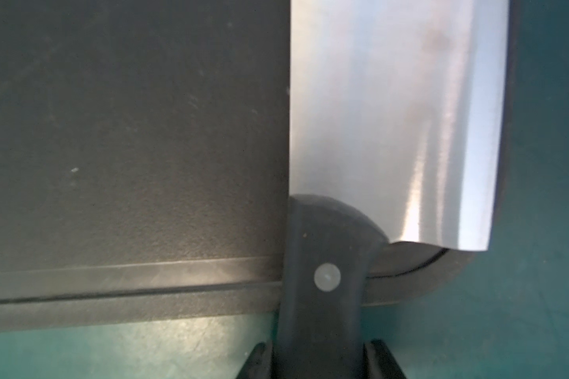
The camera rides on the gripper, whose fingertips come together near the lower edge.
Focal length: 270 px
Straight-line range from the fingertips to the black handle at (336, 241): 0.045 m.
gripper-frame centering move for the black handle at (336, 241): 0.004 m to the right; 0.043 m up.
